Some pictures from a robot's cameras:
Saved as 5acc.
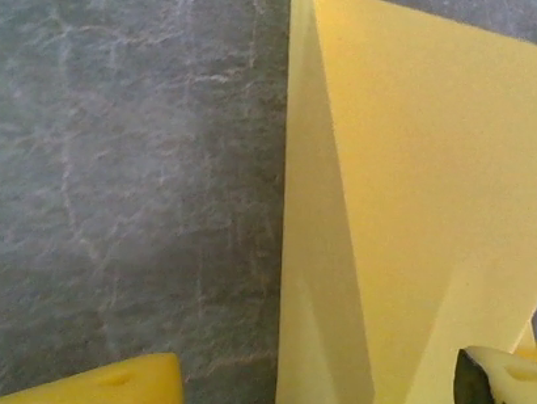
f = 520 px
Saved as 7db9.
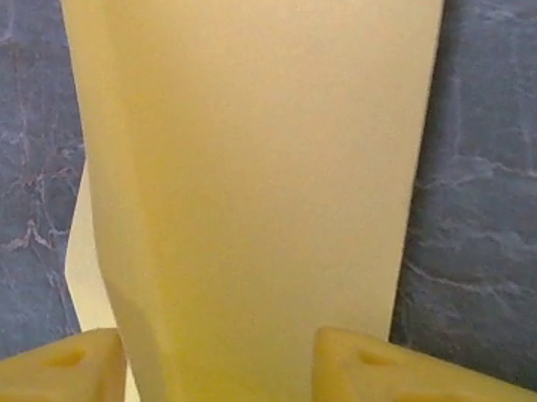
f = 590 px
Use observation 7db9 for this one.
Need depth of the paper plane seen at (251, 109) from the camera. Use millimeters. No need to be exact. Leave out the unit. 117
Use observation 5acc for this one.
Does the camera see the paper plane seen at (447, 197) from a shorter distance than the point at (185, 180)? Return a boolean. False
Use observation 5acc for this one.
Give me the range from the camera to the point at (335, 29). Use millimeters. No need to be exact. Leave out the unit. 138
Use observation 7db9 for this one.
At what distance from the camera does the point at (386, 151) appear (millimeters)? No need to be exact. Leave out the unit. 104
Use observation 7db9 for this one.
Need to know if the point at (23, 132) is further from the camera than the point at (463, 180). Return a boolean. True
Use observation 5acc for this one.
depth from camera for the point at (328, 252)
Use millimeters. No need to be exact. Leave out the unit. 135
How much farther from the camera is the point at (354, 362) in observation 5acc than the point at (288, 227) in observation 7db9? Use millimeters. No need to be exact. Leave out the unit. 21
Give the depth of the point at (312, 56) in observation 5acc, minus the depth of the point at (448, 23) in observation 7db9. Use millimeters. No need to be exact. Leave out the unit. 33
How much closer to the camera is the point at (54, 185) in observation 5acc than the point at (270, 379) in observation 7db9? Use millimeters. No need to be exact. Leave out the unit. 21
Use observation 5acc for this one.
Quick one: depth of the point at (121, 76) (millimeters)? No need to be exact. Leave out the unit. 107
